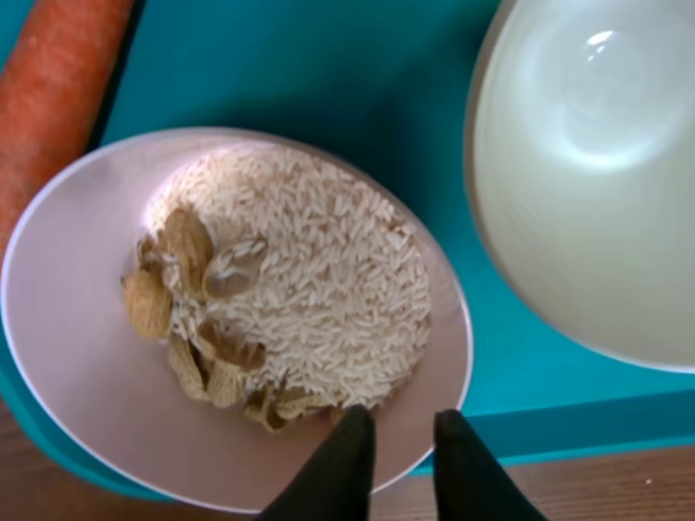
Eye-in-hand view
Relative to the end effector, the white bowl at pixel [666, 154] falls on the right.
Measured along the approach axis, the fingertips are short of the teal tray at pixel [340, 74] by 0.076 m.
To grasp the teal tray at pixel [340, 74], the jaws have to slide left.
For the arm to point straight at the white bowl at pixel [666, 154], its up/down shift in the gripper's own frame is 0.042 m up.
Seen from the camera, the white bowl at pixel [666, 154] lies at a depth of 0.130 m.
